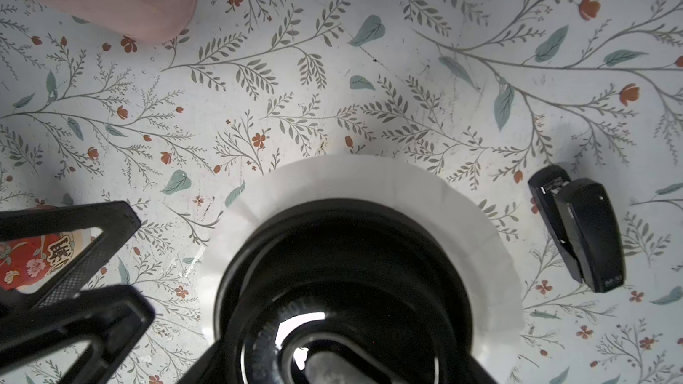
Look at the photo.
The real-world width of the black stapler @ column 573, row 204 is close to 2.1 inches.
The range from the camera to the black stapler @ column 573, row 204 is 8.4 inches.
